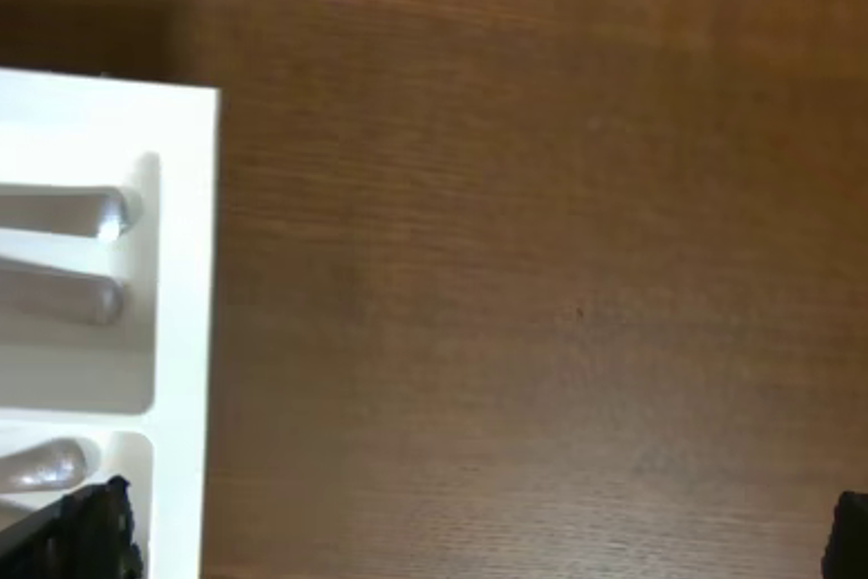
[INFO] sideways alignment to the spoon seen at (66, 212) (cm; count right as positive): -16.7
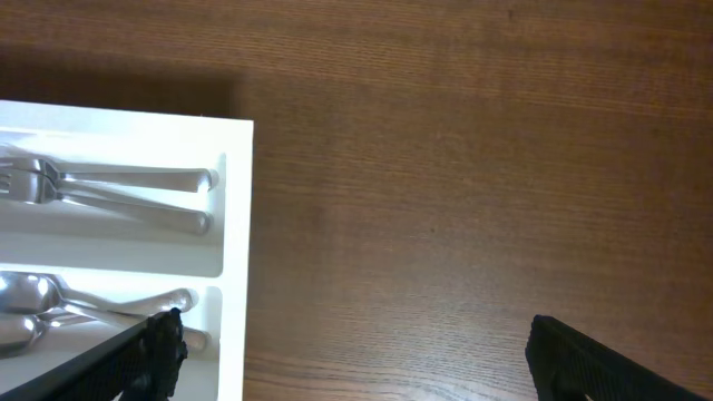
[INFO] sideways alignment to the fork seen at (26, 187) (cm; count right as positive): -27.5
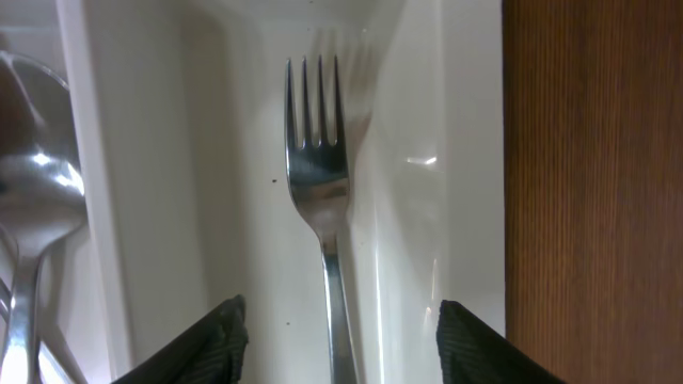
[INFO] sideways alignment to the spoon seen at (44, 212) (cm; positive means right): -10.9
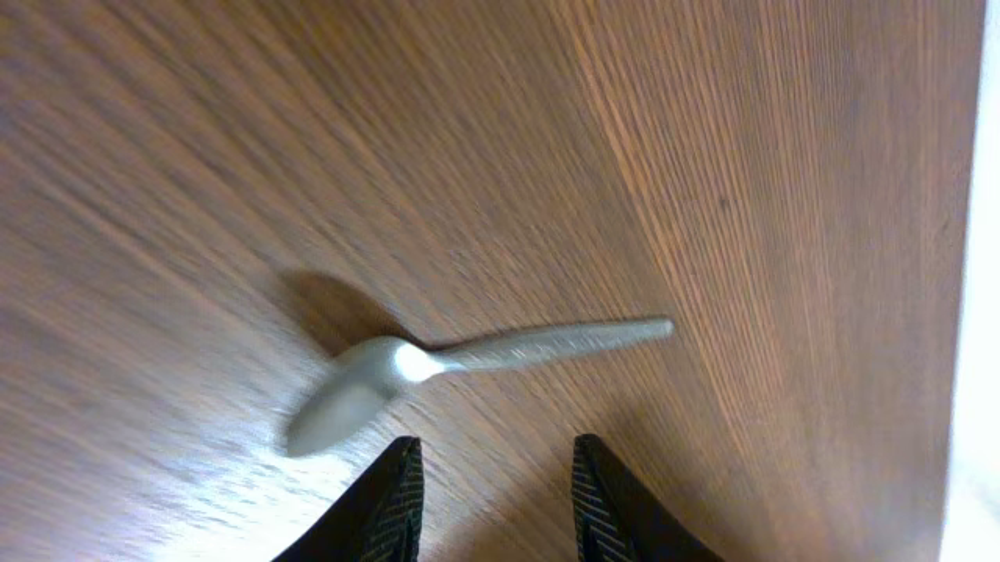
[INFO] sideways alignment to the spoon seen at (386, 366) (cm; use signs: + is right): -3.2
